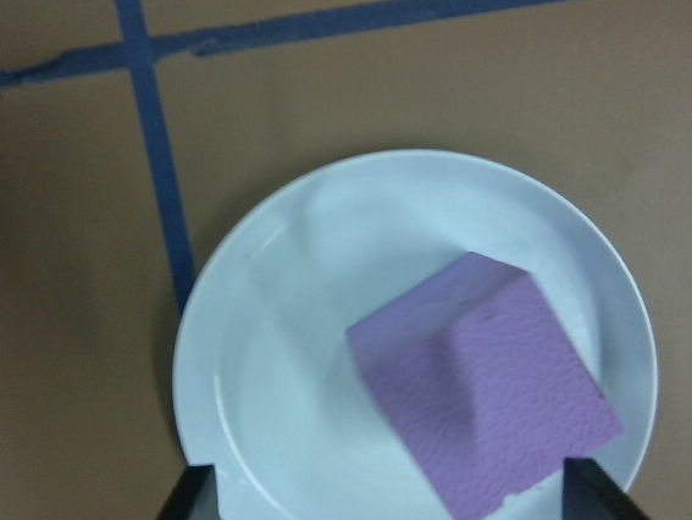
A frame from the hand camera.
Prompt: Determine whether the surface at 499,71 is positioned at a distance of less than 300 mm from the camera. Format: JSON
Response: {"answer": true}

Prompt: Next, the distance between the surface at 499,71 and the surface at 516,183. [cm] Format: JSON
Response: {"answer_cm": 4.5}

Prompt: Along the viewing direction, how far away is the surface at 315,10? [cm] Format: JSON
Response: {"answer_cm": 21.7}

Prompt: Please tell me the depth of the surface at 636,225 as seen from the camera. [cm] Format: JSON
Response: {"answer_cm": 22.9}

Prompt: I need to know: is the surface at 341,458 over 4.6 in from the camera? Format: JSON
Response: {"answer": true}

